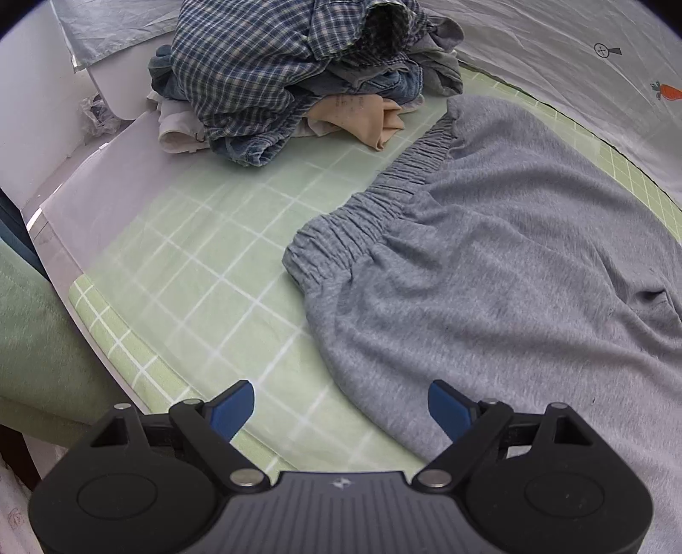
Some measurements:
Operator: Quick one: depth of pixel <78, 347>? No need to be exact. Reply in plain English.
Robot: Measured from the camera, pixel <78, 347> is 28cm away.
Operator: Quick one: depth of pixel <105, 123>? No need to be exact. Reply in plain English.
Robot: Measured from the camera, pixel <105, 123> is 34cm away.
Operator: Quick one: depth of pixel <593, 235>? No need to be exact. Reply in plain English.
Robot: Measured from the camera, pixel <593, 235> is 23cm away.
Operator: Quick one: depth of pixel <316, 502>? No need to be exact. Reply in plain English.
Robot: Measured from the camera, pixel <316, 502> is 5cm away.
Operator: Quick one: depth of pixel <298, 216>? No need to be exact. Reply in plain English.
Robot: Measured from the camera, pixel <298, 216> is 26cm away.
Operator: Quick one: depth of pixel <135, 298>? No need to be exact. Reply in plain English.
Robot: Measured from the camera, pixel <135, 298> is 23cm away.
